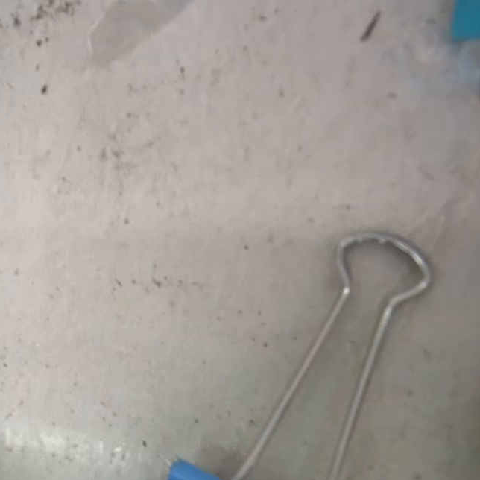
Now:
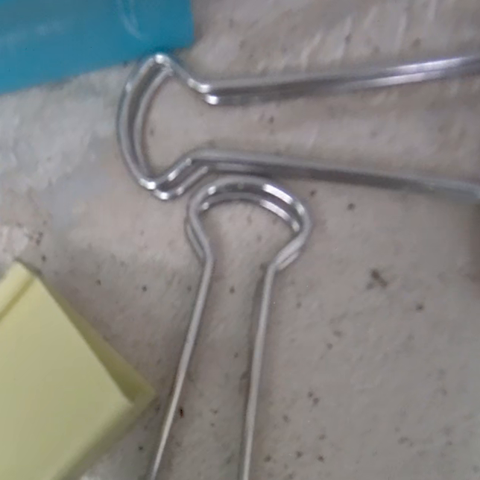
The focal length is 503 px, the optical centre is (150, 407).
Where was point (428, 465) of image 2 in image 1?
out of view
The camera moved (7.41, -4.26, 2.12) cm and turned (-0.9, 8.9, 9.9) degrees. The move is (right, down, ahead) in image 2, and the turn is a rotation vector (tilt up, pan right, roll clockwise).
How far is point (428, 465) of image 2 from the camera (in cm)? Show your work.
In image 1: out of view, so can't triangulate
Depth by eye ≈ 9.1 cm
